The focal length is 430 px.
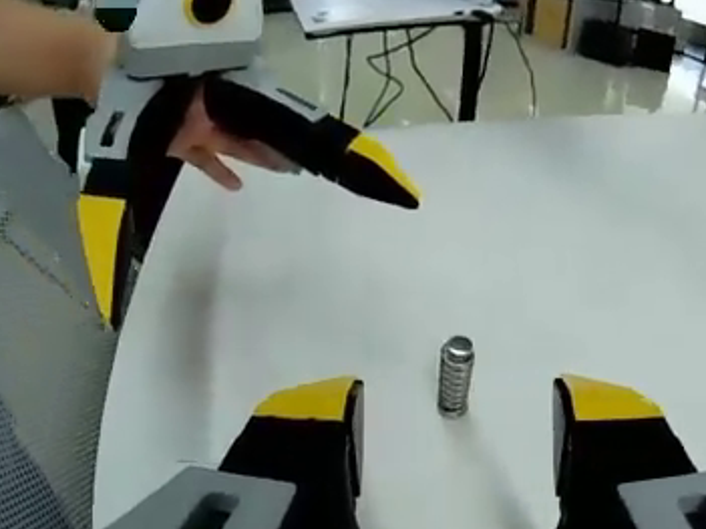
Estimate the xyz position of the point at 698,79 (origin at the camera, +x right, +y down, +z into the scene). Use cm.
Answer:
(388.7, -203.2, 332.0)

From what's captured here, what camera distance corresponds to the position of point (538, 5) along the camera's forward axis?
3948 millimetres

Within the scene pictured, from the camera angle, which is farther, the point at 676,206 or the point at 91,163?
the point at 676,206

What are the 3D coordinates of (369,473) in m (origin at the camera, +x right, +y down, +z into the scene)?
(0.003, 0.107, 0.199)

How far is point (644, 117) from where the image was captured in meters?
0.551

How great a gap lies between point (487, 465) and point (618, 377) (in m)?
0.102

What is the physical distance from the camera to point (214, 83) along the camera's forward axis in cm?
21.8

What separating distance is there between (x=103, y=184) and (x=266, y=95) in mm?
110

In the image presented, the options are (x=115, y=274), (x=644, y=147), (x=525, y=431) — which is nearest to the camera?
(x=115, y=274)

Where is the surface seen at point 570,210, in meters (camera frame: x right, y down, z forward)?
(0.204, -0.048, 0.362)

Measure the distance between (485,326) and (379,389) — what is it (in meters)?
0.083

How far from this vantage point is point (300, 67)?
10.839ft

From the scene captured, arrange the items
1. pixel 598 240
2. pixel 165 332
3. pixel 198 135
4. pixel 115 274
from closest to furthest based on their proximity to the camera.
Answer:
1. pixel 115 274
2. pixel 198 135
3. pixel 165 332
4. pixel 598 240

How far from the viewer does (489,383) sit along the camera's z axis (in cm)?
23.4

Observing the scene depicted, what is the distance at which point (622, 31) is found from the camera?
3.506 metres

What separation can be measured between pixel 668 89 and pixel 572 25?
140.8cm

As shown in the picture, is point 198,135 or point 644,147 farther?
point 644,147

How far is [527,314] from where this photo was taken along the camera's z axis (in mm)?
270

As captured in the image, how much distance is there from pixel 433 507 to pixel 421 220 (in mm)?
249

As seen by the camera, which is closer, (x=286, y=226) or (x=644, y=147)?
(x=286, y=226)

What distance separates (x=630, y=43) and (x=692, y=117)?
4.413 metres

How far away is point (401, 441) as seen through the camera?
21.2 cm

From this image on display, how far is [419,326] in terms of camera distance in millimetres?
275
